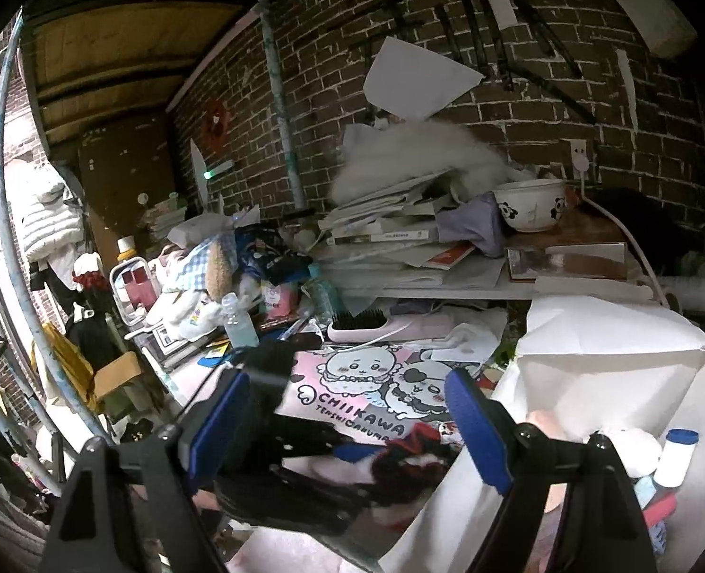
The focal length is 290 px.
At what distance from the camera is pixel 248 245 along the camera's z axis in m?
0.567

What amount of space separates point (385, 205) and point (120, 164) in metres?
1.689

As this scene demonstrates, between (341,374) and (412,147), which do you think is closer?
(341,374)

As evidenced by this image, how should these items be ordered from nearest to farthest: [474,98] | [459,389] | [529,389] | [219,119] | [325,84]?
[459,389], [529,389], [474,98], [325,84], [219,119]

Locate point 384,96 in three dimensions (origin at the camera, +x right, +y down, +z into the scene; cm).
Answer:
(8.5, -49.2, 63.2)

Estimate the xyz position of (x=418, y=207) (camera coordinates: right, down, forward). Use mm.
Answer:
(112, -134, 470)

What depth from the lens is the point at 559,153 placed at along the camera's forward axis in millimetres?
451

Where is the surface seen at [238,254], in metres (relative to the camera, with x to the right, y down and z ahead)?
(-0.224, -0.063, 0.537)

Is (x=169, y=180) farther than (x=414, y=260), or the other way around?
(x=169, y=180)

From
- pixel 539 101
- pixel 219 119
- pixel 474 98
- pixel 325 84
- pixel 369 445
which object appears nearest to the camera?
pixel 369 445

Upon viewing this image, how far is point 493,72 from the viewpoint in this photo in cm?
45.5

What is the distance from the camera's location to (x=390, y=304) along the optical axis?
458mm

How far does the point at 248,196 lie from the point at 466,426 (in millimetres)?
1270

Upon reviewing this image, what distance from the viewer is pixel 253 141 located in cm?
101.8

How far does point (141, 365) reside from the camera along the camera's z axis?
1.199 meters

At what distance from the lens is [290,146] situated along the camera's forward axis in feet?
2.696

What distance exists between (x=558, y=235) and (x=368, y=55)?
2.227 ft

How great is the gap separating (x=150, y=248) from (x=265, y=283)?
1.295 metres

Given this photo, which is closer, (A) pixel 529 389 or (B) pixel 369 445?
(A) pixel 529 389

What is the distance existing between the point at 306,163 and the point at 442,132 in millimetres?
537

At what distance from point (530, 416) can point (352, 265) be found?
15.80 inches

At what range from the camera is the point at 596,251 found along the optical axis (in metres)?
0.237

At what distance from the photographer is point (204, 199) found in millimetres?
1429
